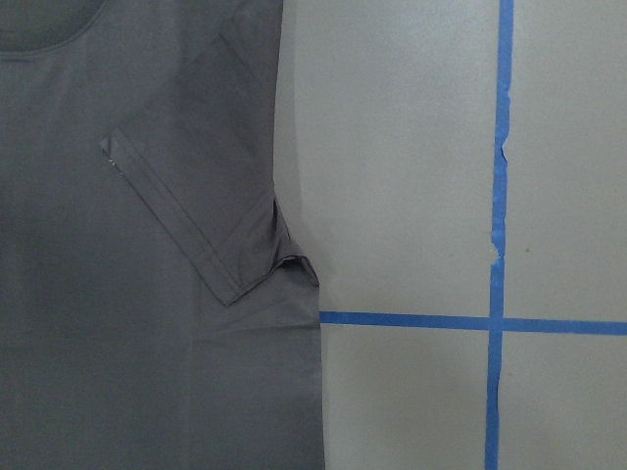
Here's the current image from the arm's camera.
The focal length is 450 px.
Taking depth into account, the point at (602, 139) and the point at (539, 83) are 6.1 cm apart.
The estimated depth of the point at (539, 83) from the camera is 33.4 cm.
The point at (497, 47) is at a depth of 33.8 cm.
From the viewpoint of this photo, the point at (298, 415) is 36.7 cm away.
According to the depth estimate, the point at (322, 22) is 35.5 cm from the camera.
